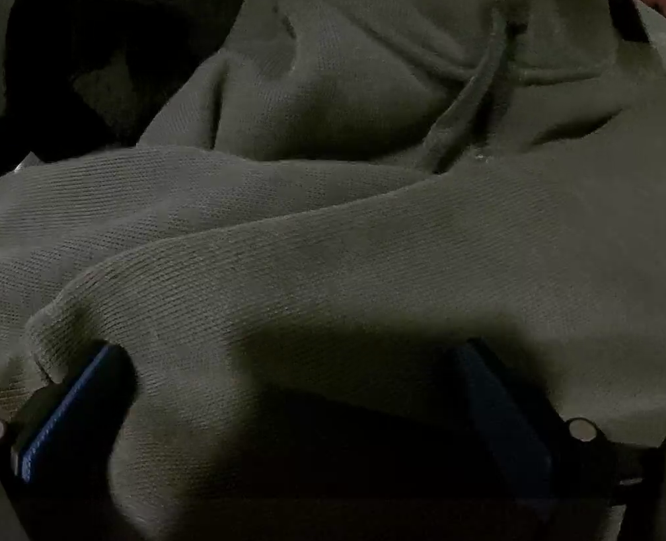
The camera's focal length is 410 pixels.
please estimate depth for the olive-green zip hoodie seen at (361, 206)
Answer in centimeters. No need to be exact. 11
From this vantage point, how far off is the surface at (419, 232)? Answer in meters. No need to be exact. 0.12
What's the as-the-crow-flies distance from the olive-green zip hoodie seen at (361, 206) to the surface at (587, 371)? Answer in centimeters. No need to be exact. 9
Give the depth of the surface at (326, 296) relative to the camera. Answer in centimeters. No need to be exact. 11
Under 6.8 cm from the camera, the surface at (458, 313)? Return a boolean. false
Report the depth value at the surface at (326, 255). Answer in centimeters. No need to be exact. 11
